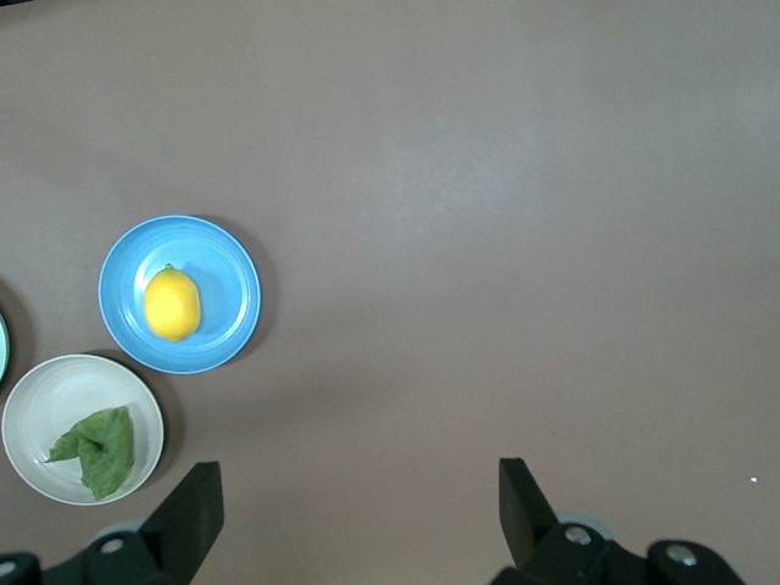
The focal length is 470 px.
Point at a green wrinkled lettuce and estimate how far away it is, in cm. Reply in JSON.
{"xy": [99, 439], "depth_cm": 58.8}
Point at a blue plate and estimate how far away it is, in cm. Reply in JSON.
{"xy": [188, 243], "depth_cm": 59.0}
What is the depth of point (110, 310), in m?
0.578
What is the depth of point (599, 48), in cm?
59.1
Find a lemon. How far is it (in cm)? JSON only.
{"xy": [172, 299], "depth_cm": 53.9}
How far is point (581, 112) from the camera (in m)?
0.599
